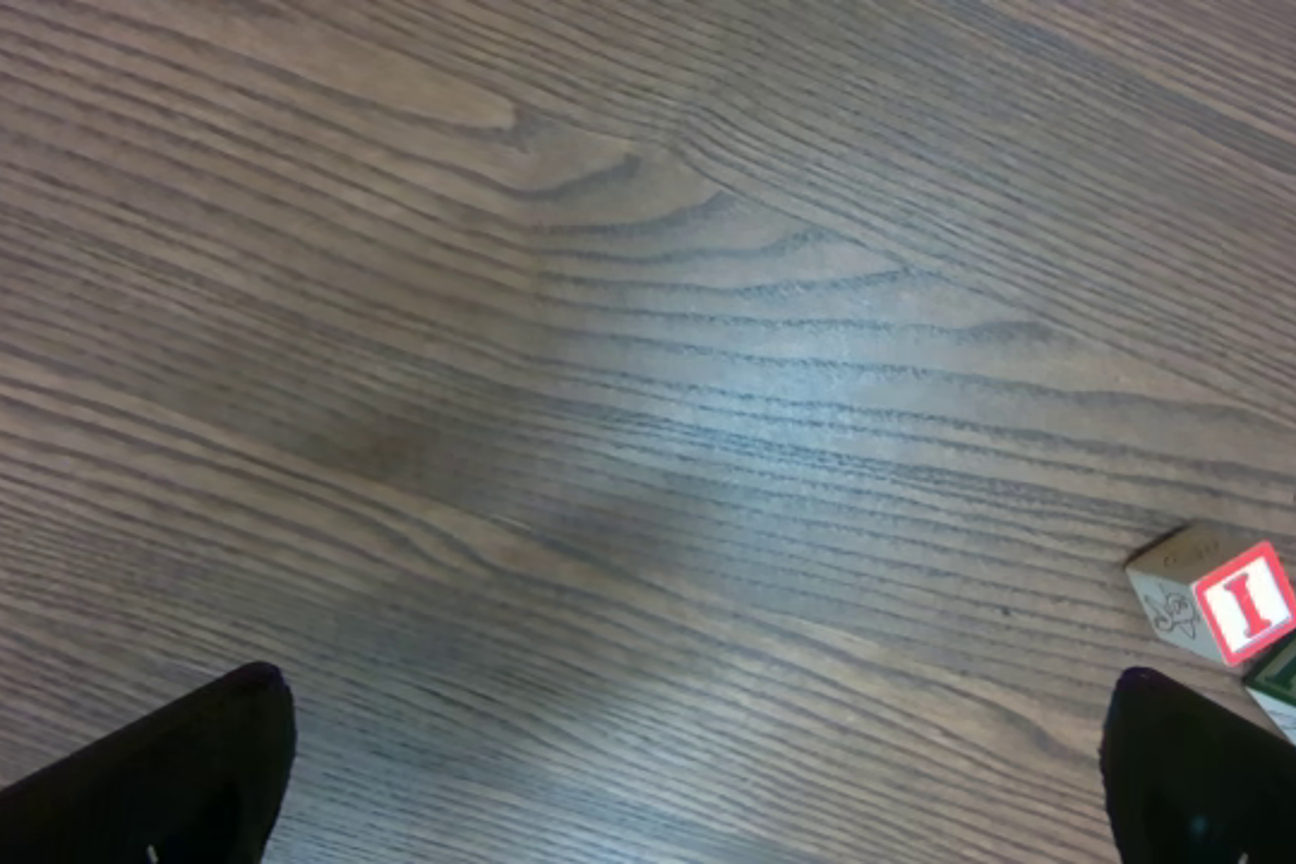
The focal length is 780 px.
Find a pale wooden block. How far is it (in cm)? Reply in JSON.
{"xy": [1208, 577], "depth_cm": 23.5}
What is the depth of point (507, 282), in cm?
23.8
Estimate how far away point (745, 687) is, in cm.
25.0
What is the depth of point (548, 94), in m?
0.238
